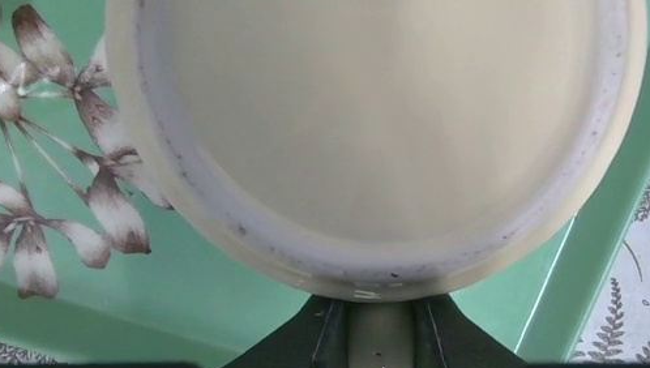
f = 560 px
**Determine whether the spot at pixel (x=633, y=165) is positioned farther from the camera than the spot at pixel (x=124, y=346).**
no

**How far is the spot at pixel (x=171, y=279) from where the picture was taken? Reply in plain English.**
The distance from the camera to the spot at pixel (x=171, y=279) is 20.4 centimeters.

**I want to know how far the spot at pixel (x=268, y=291) is from the spot at pixel (x=236, y=248). Reply in plain English.**
Going straight from the spot at pixel (x=268, y=291) to the spot at pixel (x=236, y=248) covers 9.7 centimeters.

